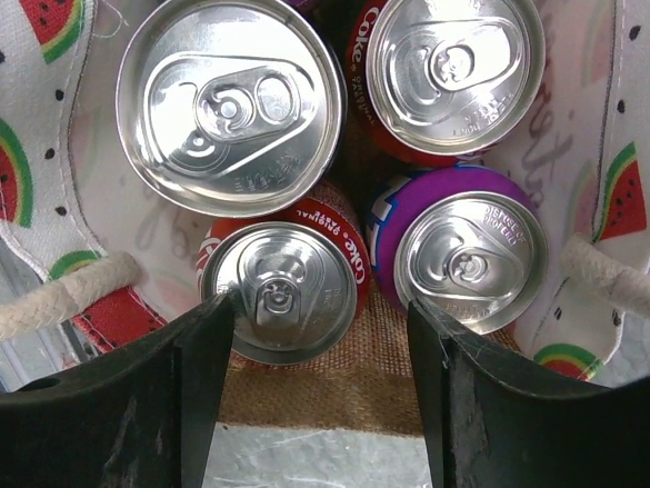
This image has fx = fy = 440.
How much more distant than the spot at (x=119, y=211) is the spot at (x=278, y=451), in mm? Roughly 179 mm.
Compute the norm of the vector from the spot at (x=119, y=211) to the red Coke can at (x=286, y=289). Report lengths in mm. Roughly 59 mm.
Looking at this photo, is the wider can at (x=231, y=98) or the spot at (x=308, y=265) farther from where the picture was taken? The spot at (x=308, y=265).
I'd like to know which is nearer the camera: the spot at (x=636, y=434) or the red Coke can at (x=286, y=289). The spot at (x=636, y=434).
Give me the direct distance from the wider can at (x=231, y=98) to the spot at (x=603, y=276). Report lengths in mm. Roughly 110 mm.
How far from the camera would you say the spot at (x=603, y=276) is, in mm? Roughly 119 mm.
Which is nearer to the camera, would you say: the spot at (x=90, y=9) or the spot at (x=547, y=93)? The spot at (x=90, y=9).
